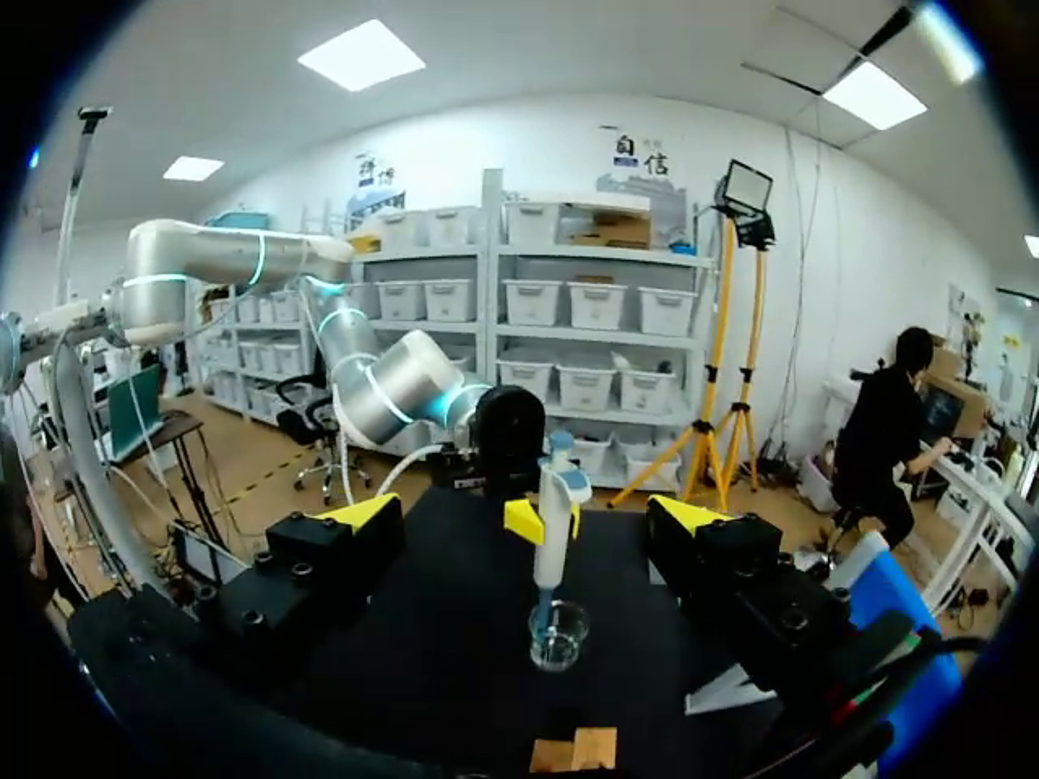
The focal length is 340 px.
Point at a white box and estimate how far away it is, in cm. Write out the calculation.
Location: (531, 301)
Endpoints: (507, 302), (557, 302)
Size in pixels = 557 - 507 = 50 px
Actual size ≈ 25.4 cm
Distance from the camera = focal length × actual size / size in pixels = 340 × 25.4 / 50 = 172.7 cm
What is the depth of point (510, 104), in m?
1.87
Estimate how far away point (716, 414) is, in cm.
206.2
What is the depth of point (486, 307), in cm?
174.8
